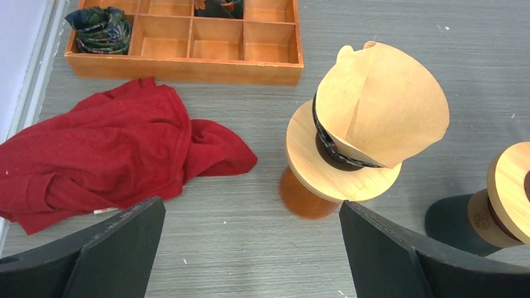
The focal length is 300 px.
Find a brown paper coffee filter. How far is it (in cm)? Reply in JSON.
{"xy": [382, 109], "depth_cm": 27.7}
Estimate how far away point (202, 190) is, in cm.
41.7
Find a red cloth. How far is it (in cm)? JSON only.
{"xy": [113, 154], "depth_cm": 37.0}
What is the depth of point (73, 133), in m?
0.361
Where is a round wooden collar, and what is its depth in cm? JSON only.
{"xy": [520, 167], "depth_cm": 30.9}
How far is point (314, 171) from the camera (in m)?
0.290
